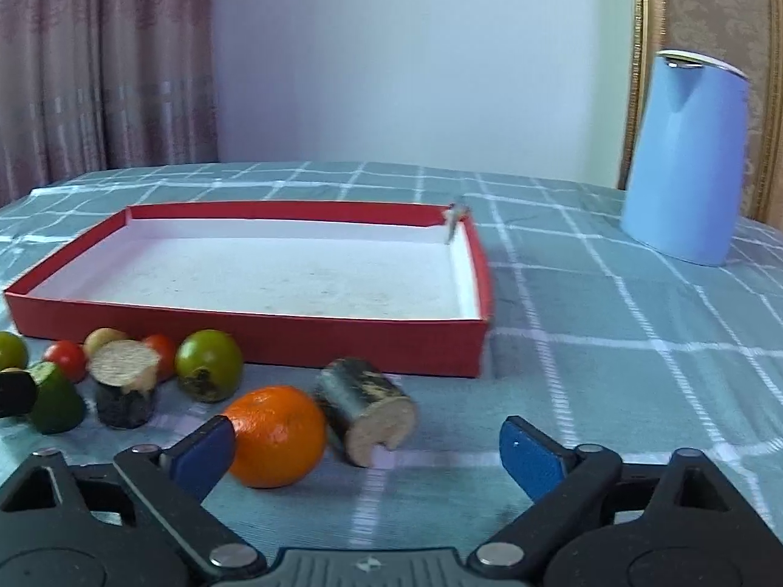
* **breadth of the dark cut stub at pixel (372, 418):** 0.031 meters
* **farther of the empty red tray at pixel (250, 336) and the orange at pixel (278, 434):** The empty red tray
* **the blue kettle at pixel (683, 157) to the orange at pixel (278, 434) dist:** 0.489 meters
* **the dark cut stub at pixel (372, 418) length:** 0.047 meters
